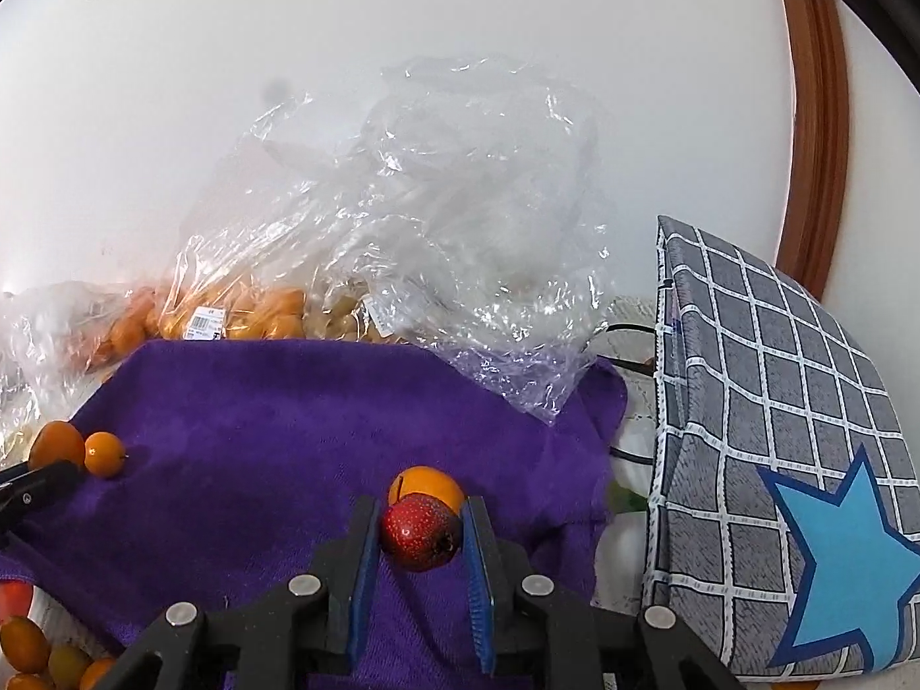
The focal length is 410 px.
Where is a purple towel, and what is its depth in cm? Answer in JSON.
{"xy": [256, 443], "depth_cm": 23.6}
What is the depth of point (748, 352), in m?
0.202
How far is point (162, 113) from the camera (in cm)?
28.5
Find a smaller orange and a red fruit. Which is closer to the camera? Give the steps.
Smaller orange: pixel (107, 455), depth: about 20.5 cm
Red fruit: pixel (421, 532), depth: about 10.7 cm
Depths: 10.7 < 20.5
Answer: red fruit
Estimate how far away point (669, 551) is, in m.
0.146
